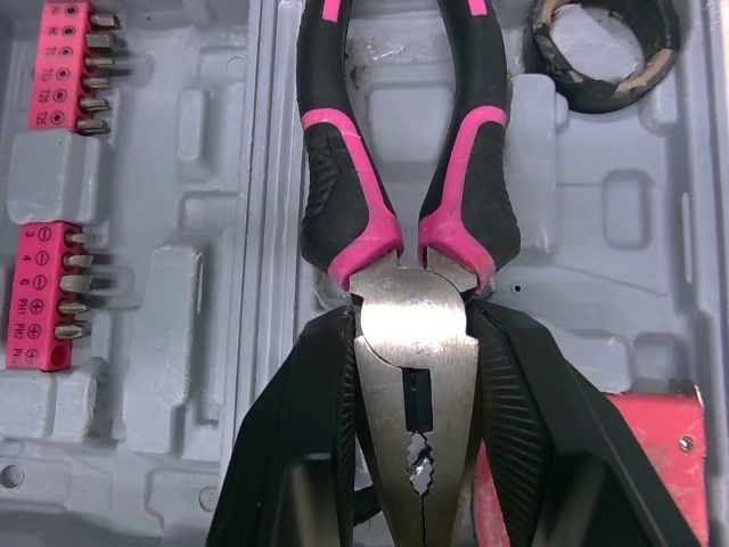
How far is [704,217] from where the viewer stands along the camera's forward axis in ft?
0.391

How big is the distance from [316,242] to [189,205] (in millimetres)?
72

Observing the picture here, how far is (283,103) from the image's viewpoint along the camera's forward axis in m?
0.139

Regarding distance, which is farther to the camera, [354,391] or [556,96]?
[556,96]

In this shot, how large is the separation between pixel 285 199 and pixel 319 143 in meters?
0.036

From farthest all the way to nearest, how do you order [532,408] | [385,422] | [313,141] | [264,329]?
[264,329] > [313,141] > [385,422] > [532,408]

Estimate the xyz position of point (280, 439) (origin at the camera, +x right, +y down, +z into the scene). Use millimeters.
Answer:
(-12, 22, 60)

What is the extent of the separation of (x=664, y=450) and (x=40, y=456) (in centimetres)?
18.2

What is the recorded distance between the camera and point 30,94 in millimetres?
158

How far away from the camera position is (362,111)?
0.470 feet

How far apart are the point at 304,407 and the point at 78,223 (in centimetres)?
12.3

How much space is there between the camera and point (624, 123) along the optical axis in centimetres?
12.9

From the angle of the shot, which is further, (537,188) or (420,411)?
(537,188)

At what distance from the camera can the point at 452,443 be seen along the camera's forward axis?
81 mm

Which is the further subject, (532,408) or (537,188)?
(537,188)

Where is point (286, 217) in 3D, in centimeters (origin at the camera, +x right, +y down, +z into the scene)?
(-2.4, -1.8, 13.3)

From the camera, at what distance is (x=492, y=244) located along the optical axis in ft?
0.295

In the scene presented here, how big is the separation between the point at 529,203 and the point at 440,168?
0.041 meters

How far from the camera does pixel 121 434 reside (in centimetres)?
13.7

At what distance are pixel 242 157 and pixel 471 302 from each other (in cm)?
8.6

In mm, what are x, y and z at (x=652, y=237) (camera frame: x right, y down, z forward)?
(80, -11, 124)

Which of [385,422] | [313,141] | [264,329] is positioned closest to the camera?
[385,422]

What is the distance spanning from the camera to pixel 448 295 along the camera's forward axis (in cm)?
8.6
